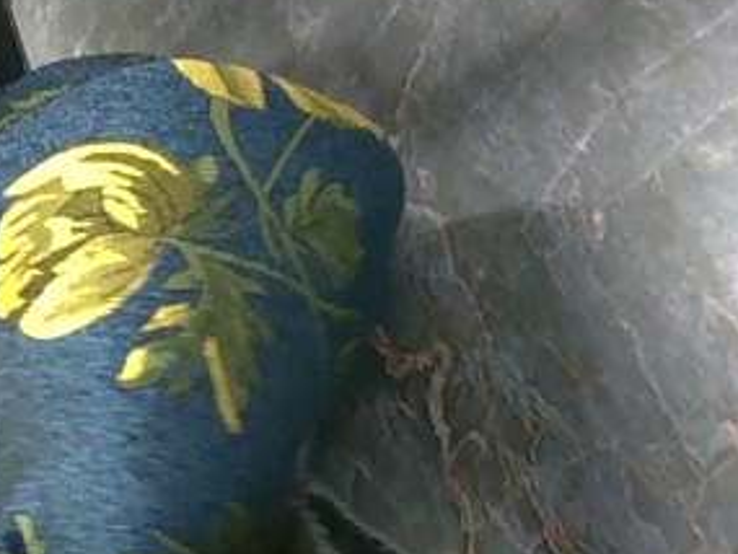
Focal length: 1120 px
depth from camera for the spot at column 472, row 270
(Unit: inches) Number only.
6.2

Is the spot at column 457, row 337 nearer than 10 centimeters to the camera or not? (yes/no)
No

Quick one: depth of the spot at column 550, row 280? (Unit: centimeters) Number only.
14.9

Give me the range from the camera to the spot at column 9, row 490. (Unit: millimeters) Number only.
105

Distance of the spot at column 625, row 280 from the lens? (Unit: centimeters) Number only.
14.2

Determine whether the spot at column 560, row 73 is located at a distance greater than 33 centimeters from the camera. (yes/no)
No

